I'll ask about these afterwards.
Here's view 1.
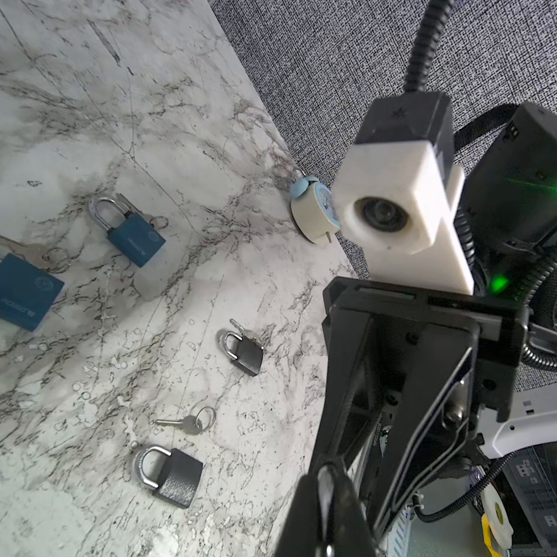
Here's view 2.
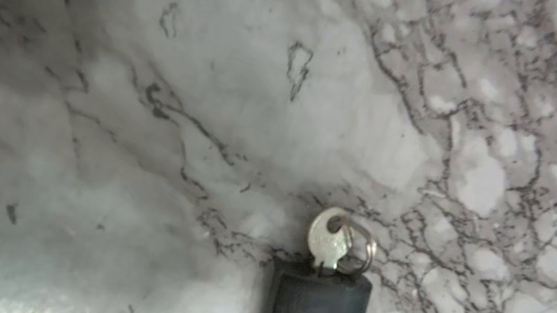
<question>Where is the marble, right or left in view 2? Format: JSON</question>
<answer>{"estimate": "right"}</answer>
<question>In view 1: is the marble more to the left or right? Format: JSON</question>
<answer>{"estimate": "left"}</answer>
